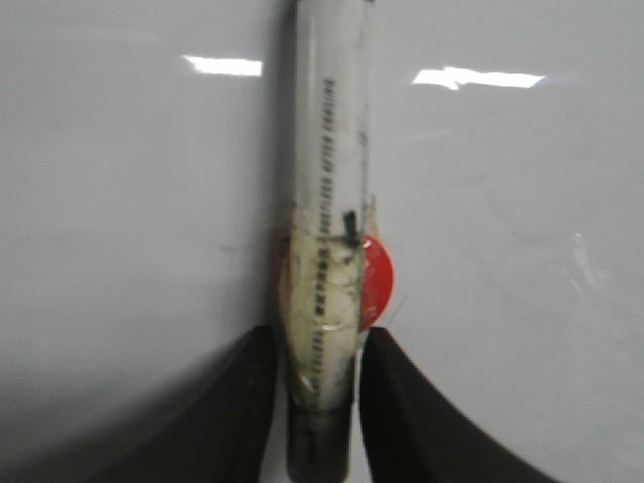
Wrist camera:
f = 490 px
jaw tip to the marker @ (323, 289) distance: 3 centimetres.
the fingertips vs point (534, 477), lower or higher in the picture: Higher.
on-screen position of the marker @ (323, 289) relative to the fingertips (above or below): Above.
